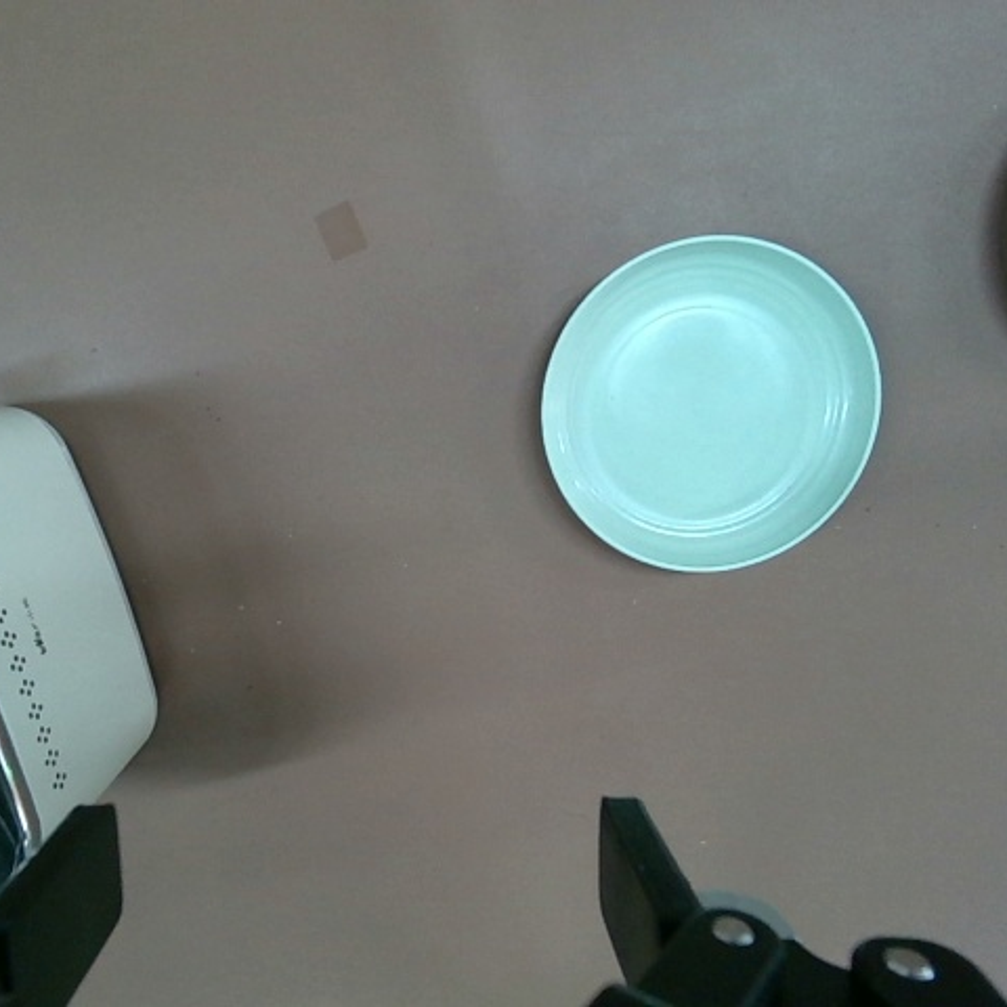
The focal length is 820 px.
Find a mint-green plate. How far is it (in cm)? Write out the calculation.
Position in the image: (710, 418)
Endpoints: (588, 526), (833, 281)
Size in the image = sqrt((833 - 588)**2 + (526 - 281)**2) = 346 px
True size ~ 20.0 cm
Distance = focal length * true size / size in the image = 820 * 20.0 / 346 = 47.4 cm
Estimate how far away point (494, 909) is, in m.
0.581
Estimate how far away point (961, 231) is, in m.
0.477
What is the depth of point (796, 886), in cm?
56.2
